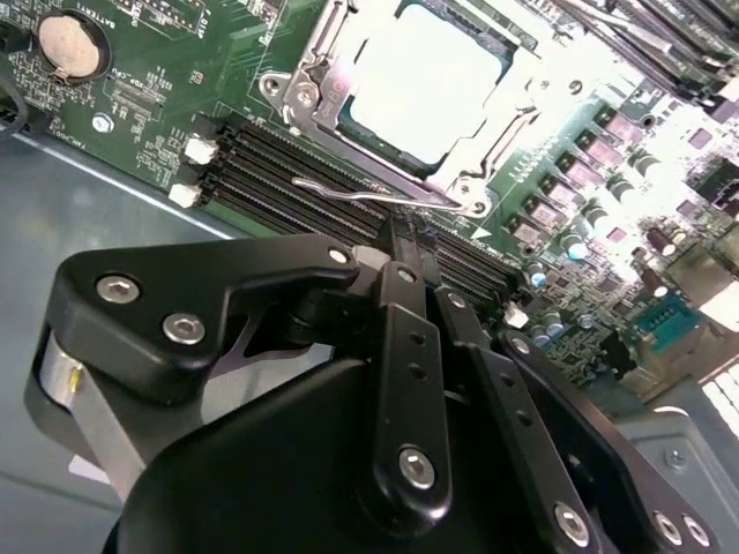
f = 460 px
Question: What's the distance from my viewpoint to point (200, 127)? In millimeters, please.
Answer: About 159 millimeters from the camera.

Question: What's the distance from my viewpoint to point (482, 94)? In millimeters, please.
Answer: About 159 millimeters from the camera.

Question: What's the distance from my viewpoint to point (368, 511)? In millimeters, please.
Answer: About 60 millimeters from the camera.

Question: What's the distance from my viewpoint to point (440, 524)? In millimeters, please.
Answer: About 64 millimeters from the camera.

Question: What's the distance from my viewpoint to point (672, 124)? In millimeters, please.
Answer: About 168 millimeters from the camera.

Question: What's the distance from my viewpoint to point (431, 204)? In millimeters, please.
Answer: About 189 millimeters from the camera.

